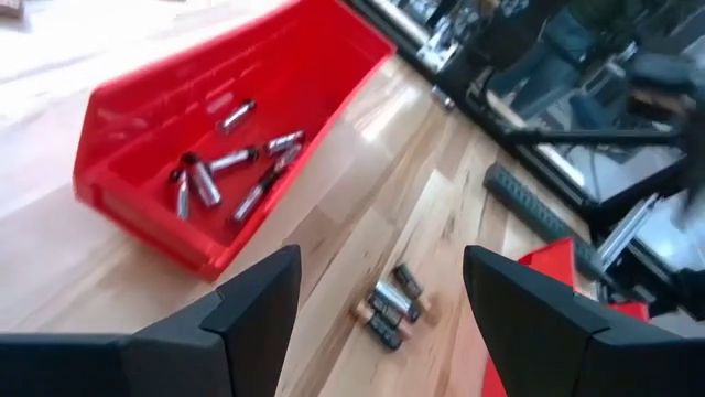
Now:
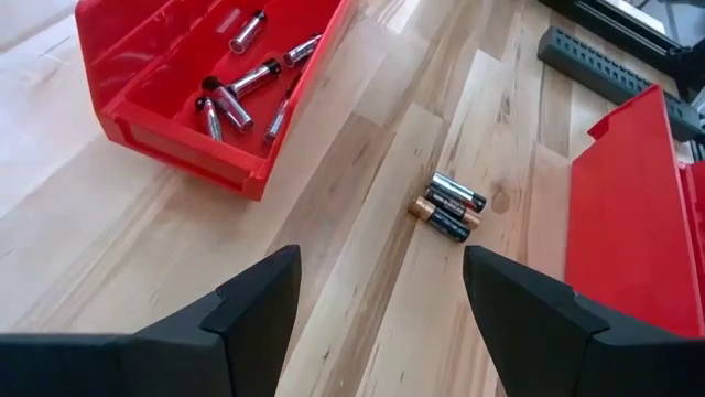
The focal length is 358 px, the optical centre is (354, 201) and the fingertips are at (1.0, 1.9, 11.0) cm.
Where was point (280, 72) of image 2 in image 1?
[257, 158]
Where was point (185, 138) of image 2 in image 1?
[153, 212]
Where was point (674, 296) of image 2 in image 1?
out of view
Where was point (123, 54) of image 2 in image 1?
[120, 129]
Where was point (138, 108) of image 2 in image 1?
[115, 177]
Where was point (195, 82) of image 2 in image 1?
[174, 154]
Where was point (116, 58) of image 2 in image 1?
[112, 133]
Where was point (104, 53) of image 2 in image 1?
[103, 127]
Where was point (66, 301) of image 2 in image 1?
out of view
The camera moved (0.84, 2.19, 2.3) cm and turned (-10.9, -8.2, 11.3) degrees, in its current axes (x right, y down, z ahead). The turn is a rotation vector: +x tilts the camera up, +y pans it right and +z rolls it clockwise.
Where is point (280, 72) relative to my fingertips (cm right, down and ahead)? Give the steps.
Same point in image 1: (257, 158)
Lens distortion: small
With the camera's turn undone = (257, 158) rotated by (10.9, 8.2, -11.3) degrees = (294, 105)
Parallax in y = 105 − 72 = 33 px
Pixels from centre = 105 − 201 = -96 px
Depth = (focal length × move down − pixels from centre × move ahead) / parallax = (358 × 2.19 − (-96) × 2.3) / 33 = (784.02 − (-220.8)) / 33 = 1004.82 / 33 = 30.4 cm
Right of the camera = (x − centre x) × depth / focal length = (280 − 354) × 30.4 / 358 = -6.3 cm
Down from the camera = (y − centre y) × depth / focal length = (72 − 201) × 30.4 / 358 = -11.0 cm
From the fingertips = (right, down, depth) − fingertips = (-6.3, -11.0, 30.4) − (1.0, 1.9, 11.0) = (-7.3, -12.9, 19.4) cm
Is that point where the fingertips would close? no
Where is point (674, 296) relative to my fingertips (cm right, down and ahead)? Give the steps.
Same point in image 1: out of view, so can't triangulate
Depth by eye ≈ 19.2 cm
Right of the camera ≈ 17.4 cm
Down from the camera ≈ 5.1 cm
From the fingertips = (right, down, depth) − fingertips = (17.4, 5.1, 19.2) − (1.0, 1.9, 11.0) = (16.4, 3.2, 8.2) cm
Is that point where the fingertips would close? no
